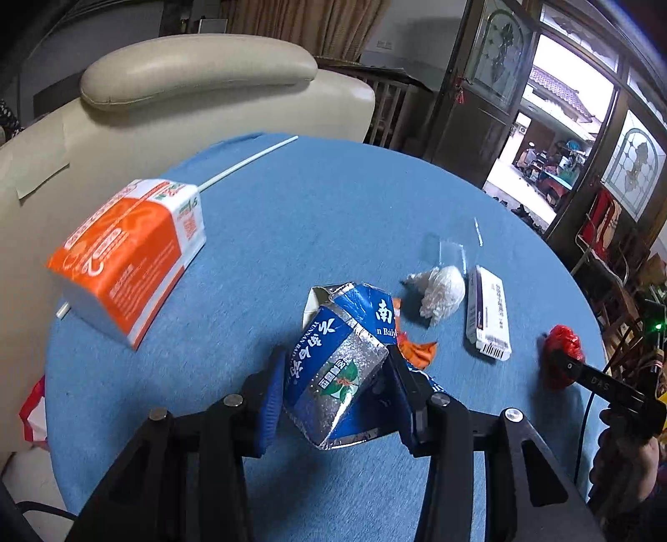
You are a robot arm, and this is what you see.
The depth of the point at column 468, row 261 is 31.2 cm.
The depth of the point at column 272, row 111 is 47.4 cm.
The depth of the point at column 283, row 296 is 21.7 cm.
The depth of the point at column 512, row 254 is 36.6 cm.
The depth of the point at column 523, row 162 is 363.2 cm.
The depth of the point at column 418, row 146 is 164.2 cm.
